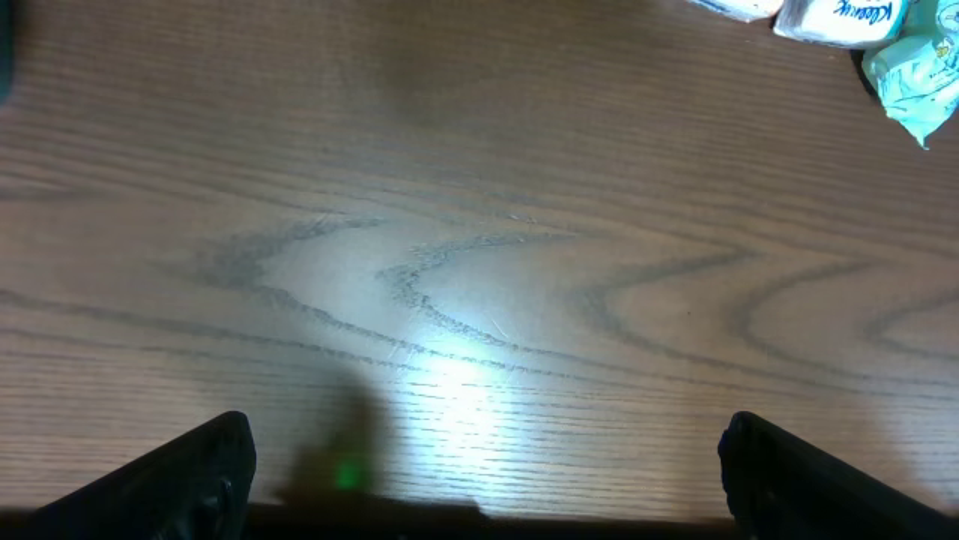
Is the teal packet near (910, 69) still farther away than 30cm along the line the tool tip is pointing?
No
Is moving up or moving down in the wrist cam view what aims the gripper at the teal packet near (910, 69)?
Up
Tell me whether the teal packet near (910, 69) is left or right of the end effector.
Right
